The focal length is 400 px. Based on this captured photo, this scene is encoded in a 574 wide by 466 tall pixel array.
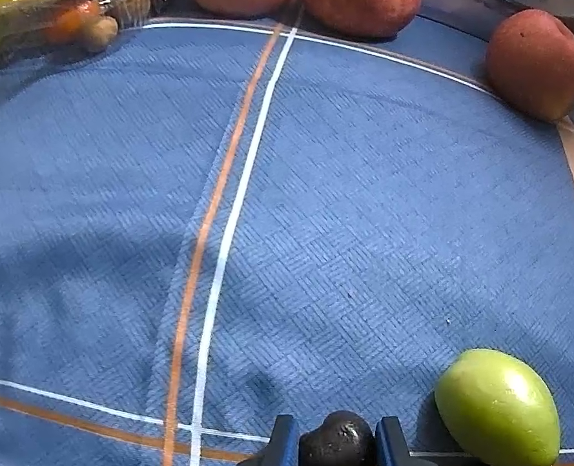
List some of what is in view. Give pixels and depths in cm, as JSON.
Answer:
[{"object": "tablecloth", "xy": [67, 230], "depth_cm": 15.1}, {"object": "green mango", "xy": [498, 410], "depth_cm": 10.3}, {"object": "dark plum", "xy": [338, 448], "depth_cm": 10.6}]

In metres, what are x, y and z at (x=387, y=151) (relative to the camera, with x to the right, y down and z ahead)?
(0.048, -0.042, 0.191)

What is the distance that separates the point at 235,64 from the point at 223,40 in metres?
0.026

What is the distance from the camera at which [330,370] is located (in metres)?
0.137

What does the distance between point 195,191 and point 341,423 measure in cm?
11.0

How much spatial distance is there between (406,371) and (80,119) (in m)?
0.197

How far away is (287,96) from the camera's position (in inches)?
7.88

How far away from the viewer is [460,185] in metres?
0.185

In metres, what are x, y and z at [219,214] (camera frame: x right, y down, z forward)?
(-0.028, -0.008, 0.163)

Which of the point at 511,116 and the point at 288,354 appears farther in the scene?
the point at 511,116

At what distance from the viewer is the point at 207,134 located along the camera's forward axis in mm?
183

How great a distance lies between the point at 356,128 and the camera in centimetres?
19.5

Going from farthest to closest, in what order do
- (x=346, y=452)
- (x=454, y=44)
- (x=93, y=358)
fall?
1. (x=454, y=44)
2. (x=93, y=358)
3. (x=346, y=452)

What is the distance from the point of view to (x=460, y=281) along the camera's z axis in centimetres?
15.9

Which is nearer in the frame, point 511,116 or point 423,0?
point 511,116

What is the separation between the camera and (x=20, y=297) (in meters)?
0.136

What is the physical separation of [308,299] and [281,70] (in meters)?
0.134

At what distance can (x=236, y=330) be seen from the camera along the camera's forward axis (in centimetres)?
14.0
